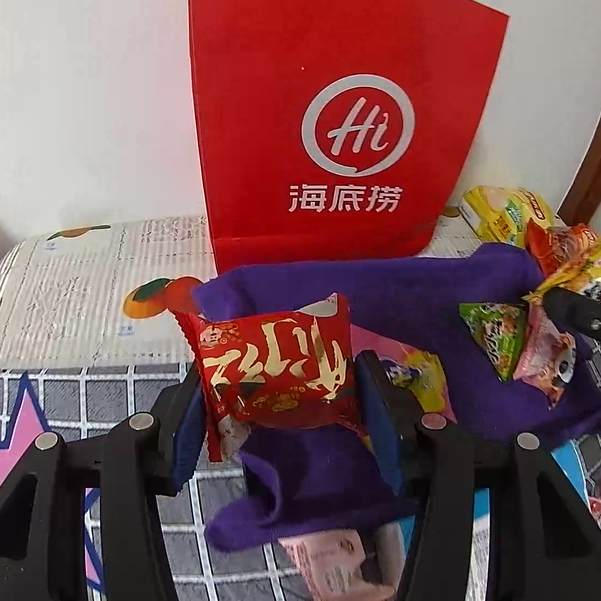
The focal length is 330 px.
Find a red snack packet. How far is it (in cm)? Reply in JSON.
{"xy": [276, 373], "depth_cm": 9.4}
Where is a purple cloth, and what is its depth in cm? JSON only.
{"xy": [401, 297], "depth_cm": 29.5}
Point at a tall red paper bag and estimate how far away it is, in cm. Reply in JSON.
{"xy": [336, 113], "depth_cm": 20.4}
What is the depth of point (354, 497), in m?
0.185
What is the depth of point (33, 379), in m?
0.212
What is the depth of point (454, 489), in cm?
5.0
